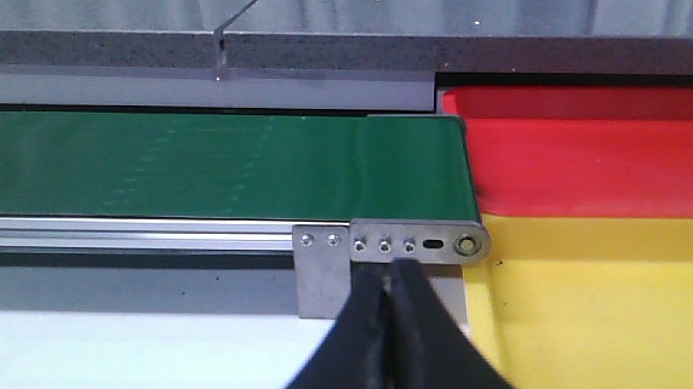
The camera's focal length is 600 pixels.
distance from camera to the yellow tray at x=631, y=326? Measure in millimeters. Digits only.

358

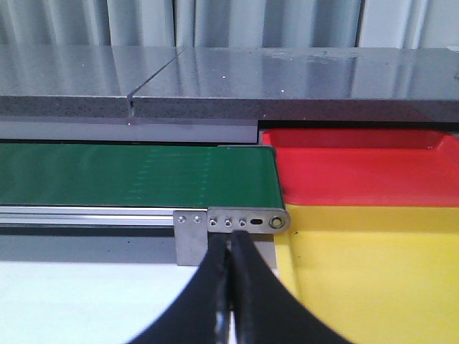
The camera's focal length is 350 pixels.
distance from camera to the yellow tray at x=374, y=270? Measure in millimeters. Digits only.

359

